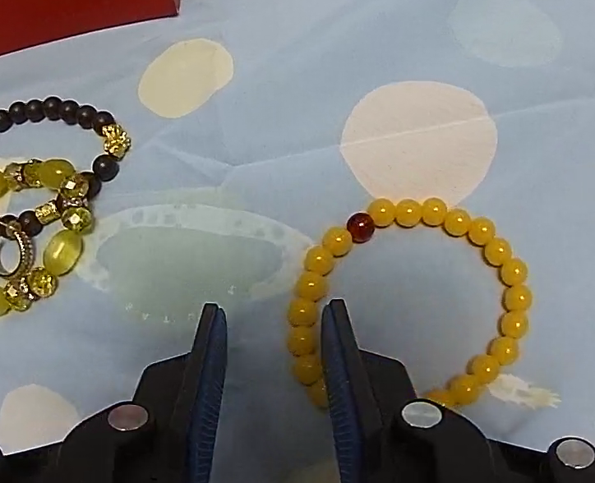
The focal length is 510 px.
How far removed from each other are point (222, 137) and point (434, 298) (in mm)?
80

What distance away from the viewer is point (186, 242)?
0.144 meters

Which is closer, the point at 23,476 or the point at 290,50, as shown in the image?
the point at 23,476

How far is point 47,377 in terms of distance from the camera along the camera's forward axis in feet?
0.437

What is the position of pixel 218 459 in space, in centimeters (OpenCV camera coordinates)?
(-2.0, 5.7, 12.2)

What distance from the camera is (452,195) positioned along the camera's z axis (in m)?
0.143

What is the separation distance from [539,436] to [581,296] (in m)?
0.041

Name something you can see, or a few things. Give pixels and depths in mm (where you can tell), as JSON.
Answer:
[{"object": "orange bead bracelet", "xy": [408, 298]}, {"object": "yellow-bead bracelet", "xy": [63, 252]}, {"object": "dark-bead bracelet", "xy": [53, 135]}, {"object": "light blue spotted cloth", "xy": [559, 54], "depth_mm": 158}]

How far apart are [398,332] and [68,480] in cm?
9.0

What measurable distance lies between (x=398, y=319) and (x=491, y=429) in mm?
39

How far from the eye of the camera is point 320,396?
0.414ft

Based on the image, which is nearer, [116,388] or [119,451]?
[119,451]

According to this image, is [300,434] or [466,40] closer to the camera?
[300,434]

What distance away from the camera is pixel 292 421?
125mm

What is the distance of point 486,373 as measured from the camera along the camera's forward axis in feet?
0.404

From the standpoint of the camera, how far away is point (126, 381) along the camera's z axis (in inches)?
5.17

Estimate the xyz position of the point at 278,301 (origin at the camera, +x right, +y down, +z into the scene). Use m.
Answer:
(-0.005, 0.016, 0.136)

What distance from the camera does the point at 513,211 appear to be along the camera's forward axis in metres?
0.139
